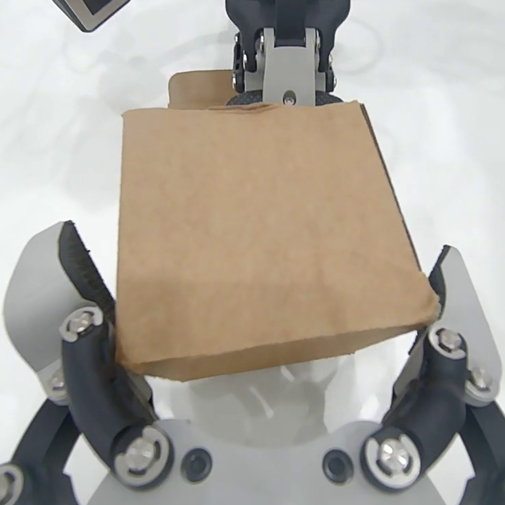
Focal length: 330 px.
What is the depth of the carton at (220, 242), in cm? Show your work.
Physical span ≈ 8.2 cm
Opposite edges: (118, 246), (409, 237)
Span in the image = √((409 - 118)² + (246 - 237)²) = 291 px
Depth = focal length · physical span / span in the image = 330 · 8.2 / 291 = 9.3 cm
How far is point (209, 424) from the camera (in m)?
0.143
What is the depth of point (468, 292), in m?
0.097
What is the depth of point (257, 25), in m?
0.125
